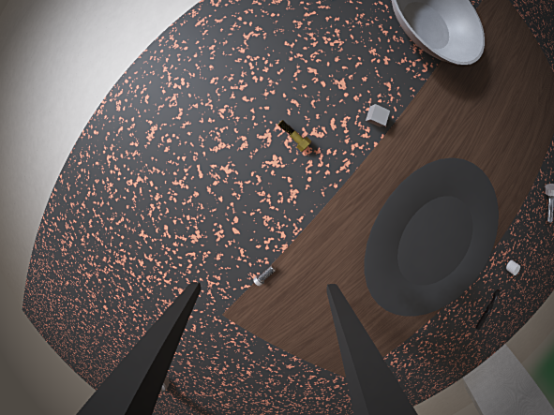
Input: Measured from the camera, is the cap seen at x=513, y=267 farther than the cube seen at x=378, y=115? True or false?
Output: True.
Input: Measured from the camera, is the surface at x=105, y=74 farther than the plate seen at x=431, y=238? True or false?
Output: True.
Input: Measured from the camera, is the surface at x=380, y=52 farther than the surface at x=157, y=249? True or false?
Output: False.
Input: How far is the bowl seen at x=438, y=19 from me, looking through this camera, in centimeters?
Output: Approximately 15.8 cm.
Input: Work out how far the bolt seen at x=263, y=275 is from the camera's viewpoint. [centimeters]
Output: Approximately 25.0 cm.
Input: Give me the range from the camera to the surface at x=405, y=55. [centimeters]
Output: Approximately 18.3 cm.
